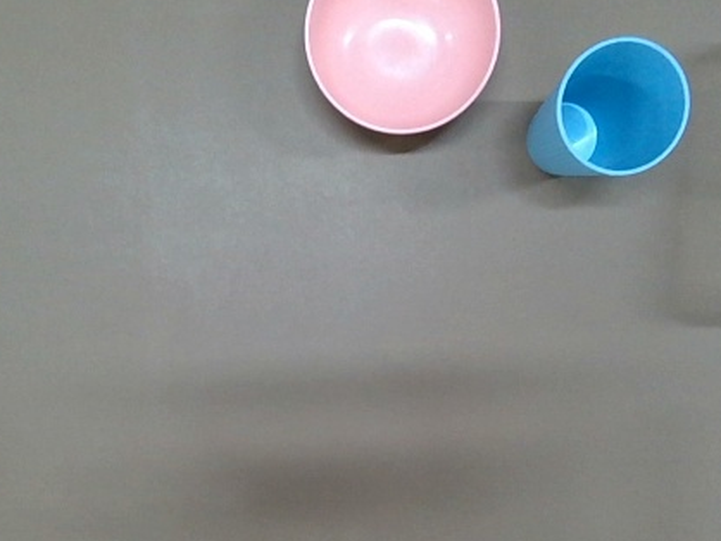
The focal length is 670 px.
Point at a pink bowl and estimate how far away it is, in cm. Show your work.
Pixel: (402, 18)
Endpoints: (306, 39), (499, 39)
Apparent span = 499 - 306 = 193 px
Actual span: about 13.5 cm
Depth = focal length * actual span / apparent span = 670 * 13.5 / 193 = 46.9 cm
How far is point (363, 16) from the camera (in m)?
0.491
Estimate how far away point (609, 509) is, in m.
0.558
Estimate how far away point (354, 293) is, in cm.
53.6
